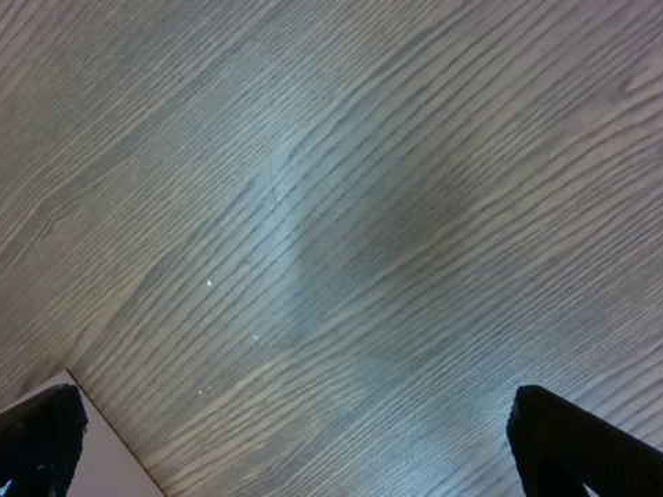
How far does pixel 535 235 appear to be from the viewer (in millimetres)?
345

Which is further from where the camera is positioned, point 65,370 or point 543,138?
point 65,370

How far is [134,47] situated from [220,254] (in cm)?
17.6

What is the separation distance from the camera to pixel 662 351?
1.159ft

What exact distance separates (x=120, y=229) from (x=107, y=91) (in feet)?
0.364

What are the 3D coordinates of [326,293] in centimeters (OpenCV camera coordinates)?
(-0.5, 3.5, 35.6)

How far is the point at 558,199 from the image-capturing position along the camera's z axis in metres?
0.341

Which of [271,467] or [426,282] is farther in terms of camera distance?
[271,467]

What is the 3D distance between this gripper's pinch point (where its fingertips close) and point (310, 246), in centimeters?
26.0

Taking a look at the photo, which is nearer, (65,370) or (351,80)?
(351,80)

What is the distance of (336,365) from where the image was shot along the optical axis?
1.192ft

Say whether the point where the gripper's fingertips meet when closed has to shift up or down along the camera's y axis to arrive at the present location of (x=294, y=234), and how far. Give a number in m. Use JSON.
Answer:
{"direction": "up", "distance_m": 0.046}

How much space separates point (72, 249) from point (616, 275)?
427 millimetres

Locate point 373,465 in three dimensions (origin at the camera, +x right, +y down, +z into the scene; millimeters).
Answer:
(34, 179, 374)

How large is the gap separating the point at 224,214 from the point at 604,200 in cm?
28.1

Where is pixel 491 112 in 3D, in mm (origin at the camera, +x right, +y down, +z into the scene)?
(114, -99, 335)

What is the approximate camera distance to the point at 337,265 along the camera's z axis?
0.353 metres

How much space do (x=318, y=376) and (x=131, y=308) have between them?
0.166m

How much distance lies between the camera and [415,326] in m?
0.357

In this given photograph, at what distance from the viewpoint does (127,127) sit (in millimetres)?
344

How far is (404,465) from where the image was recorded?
373 millimetres

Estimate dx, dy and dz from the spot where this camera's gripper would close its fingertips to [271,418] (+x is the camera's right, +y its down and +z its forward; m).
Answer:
(-0.042, 0.108, 0.277)

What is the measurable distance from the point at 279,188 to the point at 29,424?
284mm

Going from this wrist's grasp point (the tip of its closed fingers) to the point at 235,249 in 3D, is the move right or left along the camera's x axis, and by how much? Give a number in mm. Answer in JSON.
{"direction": "left", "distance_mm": 68}

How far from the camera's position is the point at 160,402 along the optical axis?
0.373m
